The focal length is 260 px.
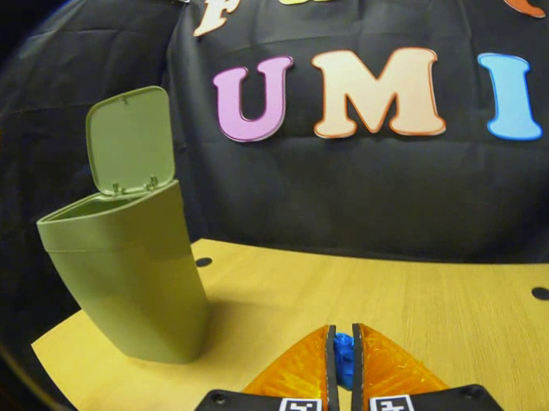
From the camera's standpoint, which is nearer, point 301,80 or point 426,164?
point 426,164

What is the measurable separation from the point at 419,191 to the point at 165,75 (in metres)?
1.148

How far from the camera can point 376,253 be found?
2.338 ft

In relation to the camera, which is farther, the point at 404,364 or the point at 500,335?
the point at 500,335

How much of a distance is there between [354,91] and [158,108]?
19.95 inches

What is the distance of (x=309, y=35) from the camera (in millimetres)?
673

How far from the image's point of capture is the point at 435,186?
0.591 meters

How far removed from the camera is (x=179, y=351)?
0.323m

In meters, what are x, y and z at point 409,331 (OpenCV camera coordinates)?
(0.210, 0.229, 0.340)

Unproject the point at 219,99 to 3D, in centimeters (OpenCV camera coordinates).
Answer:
(-21.0, -42.4, 86.3)

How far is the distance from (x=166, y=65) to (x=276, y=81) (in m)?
0.628

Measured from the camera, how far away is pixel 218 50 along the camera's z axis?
83.6 cm

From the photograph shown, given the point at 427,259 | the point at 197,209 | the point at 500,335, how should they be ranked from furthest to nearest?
the point at 197,209 → the point at 427,259 → the point at 500,335

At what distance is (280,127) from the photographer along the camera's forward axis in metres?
0.775

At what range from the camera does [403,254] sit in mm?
672

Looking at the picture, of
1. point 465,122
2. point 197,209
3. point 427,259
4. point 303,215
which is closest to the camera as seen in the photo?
point 465,122

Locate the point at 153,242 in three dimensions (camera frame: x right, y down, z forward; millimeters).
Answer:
(-151, 46, 298)

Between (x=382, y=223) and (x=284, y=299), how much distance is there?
1.219 feet

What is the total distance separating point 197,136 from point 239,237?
45.4 cm

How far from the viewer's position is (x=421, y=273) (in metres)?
0.508

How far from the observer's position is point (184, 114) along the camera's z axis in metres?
0.952

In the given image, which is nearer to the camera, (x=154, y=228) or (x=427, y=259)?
(x=154, y=228)

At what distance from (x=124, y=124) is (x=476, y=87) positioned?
80.0 centimetres
